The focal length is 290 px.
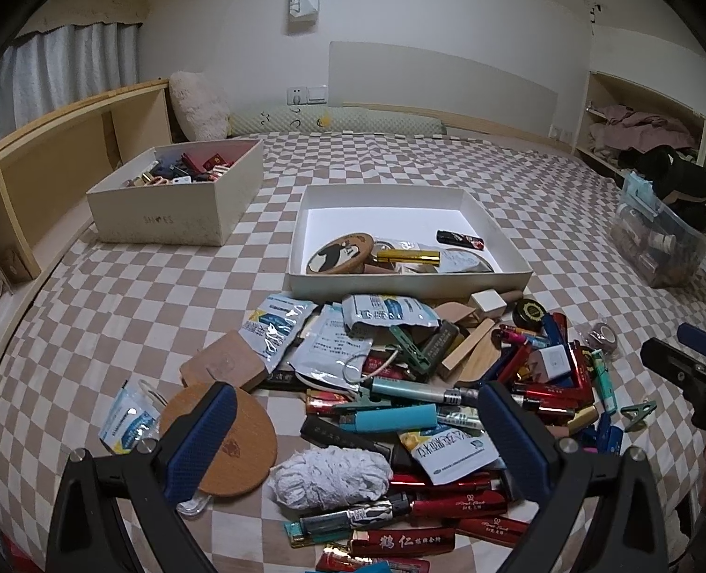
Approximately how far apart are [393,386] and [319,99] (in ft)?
4.013

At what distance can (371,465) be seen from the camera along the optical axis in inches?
6.74

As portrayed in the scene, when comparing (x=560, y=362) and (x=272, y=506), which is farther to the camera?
(x=560, y=362)

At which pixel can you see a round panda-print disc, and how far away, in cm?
(341, 253), 37.2 cm

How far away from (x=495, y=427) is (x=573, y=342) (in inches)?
10.85

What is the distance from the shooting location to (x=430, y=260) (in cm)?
34.2

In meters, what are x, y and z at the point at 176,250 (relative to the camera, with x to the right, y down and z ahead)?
(-0.295, -0.064, 0.415)

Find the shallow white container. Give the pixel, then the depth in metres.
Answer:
(404, 277), 0.315 metres

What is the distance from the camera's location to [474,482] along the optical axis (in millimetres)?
167

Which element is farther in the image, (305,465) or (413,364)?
(413,364)

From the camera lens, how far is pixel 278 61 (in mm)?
905

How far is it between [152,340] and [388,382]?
0.873 feet

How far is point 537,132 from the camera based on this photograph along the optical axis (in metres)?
1.146

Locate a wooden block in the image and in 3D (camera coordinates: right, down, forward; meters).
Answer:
(470, 349), at (0.122, 0.065, 0.277)

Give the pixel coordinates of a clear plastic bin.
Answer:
(662, 244)

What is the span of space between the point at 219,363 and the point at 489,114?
1482 millimetres

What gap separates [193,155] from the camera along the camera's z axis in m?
0.560

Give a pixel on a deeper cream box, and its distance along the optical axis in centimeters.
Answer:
[170,216], 39.4 centimeters

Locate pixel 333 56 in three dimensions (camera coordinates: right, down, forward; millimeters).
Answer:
(-84, -965, 917)

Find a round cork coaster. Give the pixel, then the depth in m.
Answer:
(245, 445), 0.189 m

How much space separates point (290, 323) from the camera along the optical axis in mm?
295

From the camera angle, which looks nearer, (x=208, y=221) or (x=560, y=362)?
(x=560, y=362)

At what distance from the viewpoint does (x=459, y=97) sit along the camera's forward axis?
1.052 meters
